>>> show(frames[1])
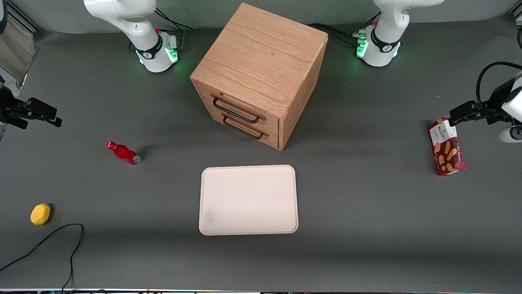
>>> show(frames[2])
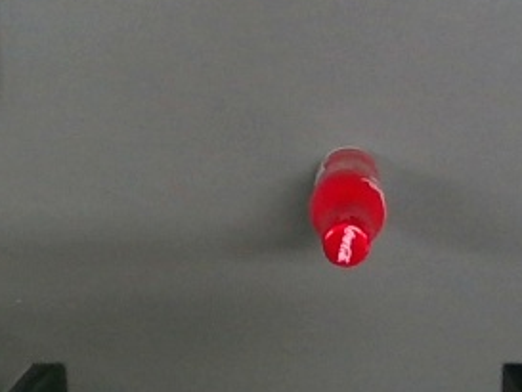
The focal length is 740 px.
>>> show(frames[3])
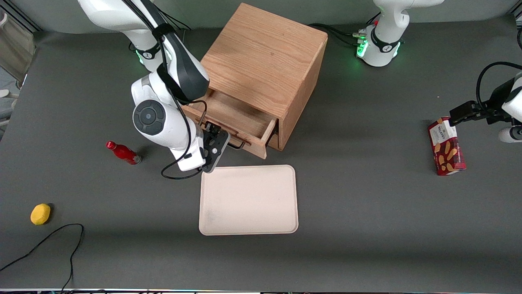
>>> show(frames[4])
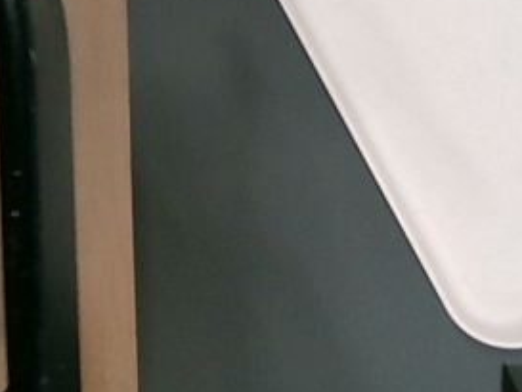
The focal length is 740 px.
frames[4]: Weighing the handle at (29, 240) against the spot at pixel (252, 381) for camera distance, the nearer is the handle at (29, 240).
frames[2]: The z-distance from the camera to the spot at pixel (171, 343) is 26.0 inches.
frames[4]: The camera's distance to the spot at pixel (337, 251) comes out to 15.4 inches.
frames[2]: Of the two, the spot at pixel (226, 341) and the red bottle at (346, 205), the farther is the spot at pixel (226, 341).
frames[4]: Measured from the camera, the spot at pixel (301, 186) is 15.4 inches away.
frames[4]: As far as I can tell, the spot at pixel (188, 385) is 17.0 inches from the camera.
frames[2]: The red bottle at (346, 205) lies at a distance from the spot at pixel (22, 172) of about 12.2 inches.
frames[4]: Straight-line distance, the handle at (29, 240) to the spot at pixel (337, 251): 11.2 inches.
